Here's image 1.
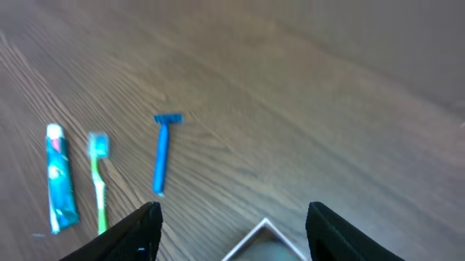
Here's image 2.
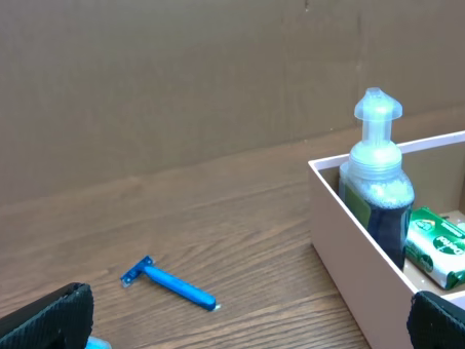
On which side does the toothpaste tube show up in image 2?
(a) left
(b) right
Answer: (b) right
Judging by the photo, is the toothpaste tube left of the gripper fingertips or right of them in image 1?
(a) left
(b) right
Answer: (a) left
